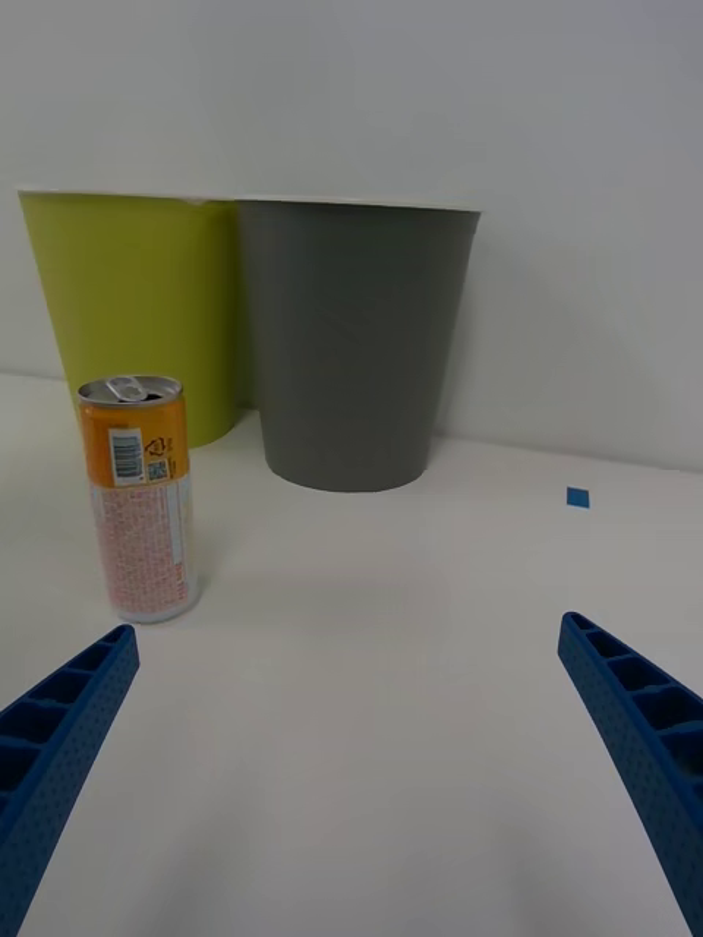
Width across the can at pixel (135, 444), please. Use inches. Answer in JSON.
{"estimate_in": 2.0}
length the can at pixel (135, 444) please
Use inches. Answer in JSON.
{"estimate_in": 5.4}
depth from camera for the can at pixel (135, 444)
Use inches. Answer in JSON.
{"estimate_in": 11.1}
